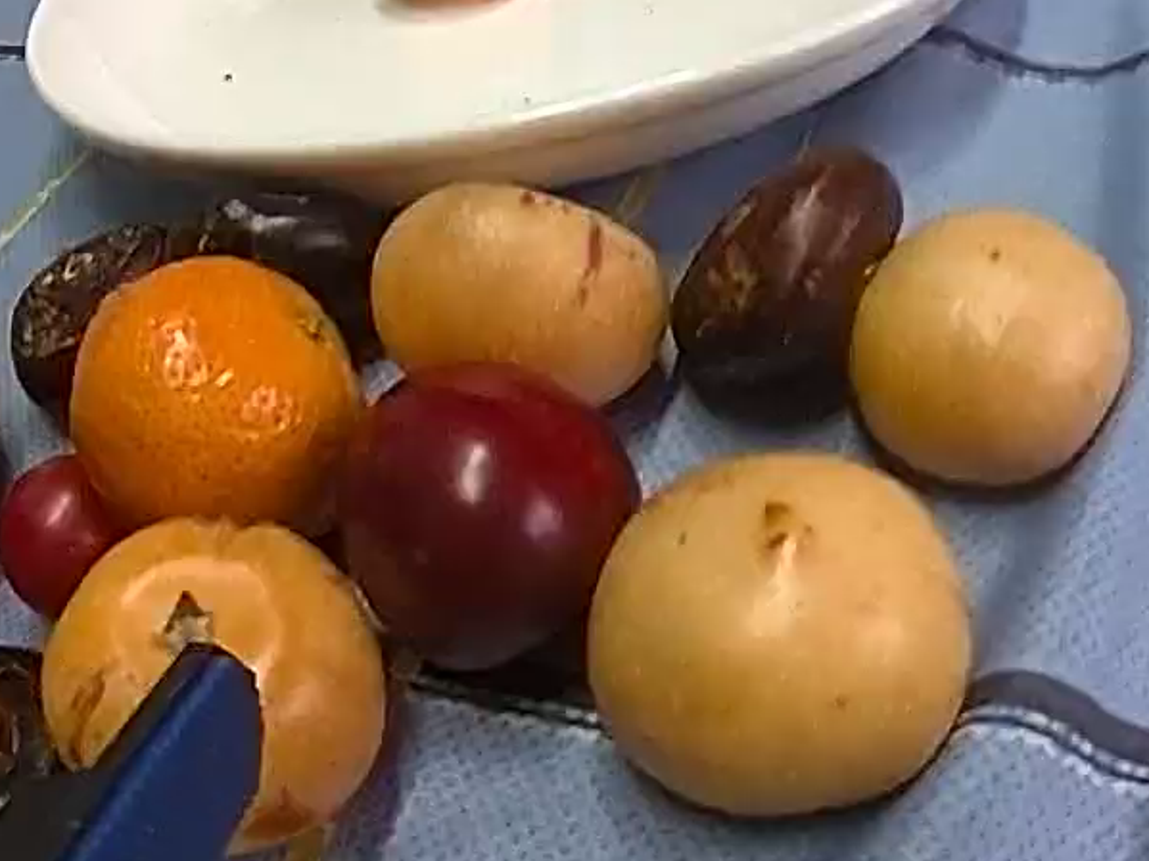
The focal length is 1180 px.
Query: Scrolling through this picture from its upper end, which of the speckled orange fruit at (x=217, y=399) or the speckled tan fruit at (x=783, y=608) do you come across first?
Result: The speckled orange fruit.
Query: Because of the speckled tan fruit at (x=783, y=608), which side of the frame is the risky lane, left or right?
Result: Right.
Query: If the speckled orange fruit at (x=217, y=399) rolls and bumps the speckled tan fruit at (x=783, y=608), does the speckled tan fruit at (x=783, y=608) get pushed left or right as the camera sees it?
Result: Right.
Query: Is the dark fruit at (x=484, y=495)'s pixel column index in the image higher than the speckled orange fruit at (x=217, y=399)'s?
Result: Yes.
